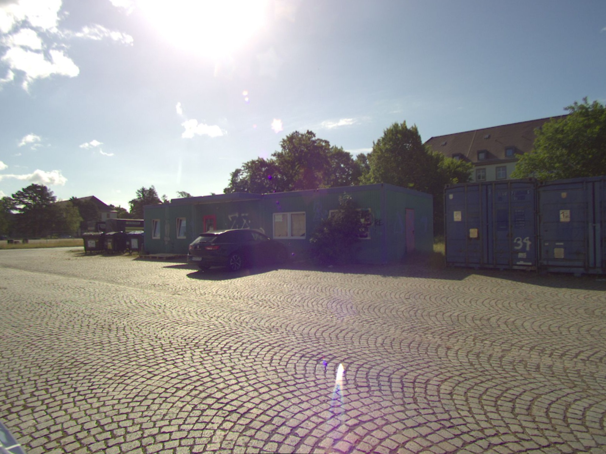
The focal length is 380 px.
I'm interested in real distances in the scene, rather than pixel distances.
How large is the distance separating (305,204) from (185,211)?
806 centimetres

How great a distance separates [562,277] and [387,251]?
555 cm

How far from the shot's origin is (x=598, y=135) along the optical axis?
24453mm

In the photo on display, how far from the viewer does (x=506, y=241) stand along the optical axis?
37.9ft

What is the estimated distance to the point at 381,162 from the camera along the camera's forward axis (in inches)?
1592

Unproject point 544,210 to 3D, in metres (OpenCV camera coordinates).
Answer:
(6.71, -0.45, 10.93)

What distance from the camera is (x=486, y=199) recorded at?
11.8m

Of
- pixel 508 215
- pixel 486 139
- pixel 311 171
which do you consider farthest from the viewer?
pixel 486 139

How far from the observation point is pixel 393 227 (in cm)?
1475

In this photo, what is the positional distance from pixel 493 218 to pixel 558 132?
67.6ft

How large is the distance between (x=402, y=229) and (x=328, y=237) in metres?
3.58

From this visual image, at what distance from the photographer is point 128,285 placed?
10.3 meters

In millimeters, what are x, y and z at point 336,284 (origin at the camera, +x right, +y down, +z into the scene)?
(835, 1382, 9463)

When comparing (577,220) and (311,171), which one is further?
(311,171)

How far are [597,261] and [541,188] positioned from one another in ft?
7.36

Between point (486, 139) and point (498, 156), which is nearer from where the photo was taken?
point (498, 156)

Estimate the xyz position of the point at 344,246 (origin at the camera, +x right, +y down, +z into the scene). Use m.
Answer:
(1.52, 0.71, 14.30)

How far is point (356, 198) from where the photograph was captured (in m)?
14.7

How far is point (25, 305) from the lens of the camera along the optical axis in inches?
281

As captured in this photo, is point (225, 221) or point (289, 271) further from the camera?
point (225, 221)

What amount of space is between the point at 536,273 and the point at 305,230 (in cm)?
928

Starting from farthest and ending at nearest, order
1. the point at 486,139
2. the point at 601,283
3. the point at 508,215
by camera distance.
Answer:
the point at 486,139 → the point at 508,215 → the point at 601,283

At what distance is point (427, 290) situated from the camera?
832 cm
